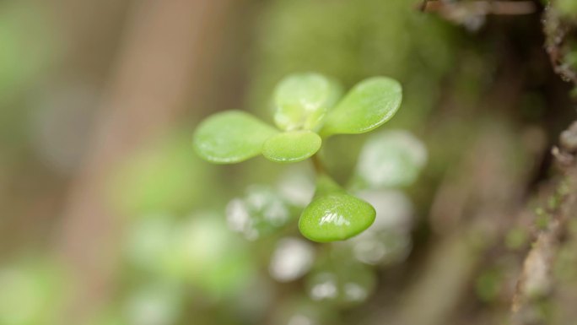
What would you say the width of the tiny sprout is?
1.7 cm
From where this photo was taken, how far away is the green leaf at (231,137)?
8.2 cm
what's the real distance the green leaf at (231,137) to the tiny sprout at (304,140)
1.1 cm
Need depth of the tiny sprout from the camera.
7.3 cm
